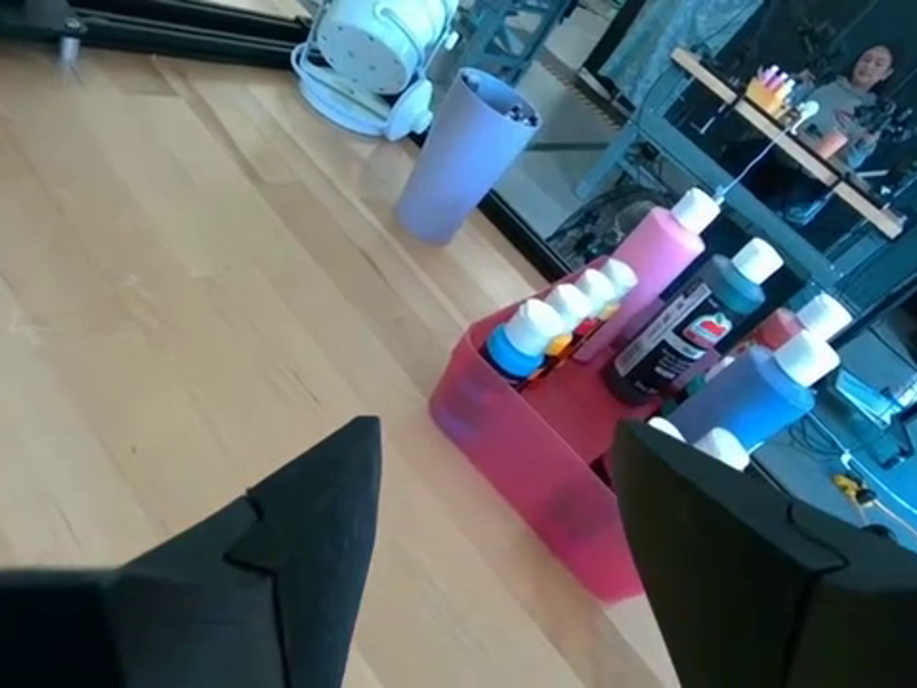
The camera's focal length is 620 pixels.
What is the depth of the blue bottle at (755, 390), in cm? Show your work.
True size ≈ 4.8 cm
Endpoints: (734, 363), (785, 427)
Size in pixels = √((785 − 734)² + (427 − 363)²) = 82 px
Depth = focal length × true size / size in pixels = 620 × 4.8 / 82 = 36.3 cm
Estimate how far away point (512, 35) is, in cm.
347.1
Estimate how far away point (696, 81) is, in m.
2.84
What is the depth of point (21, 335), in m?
0.29
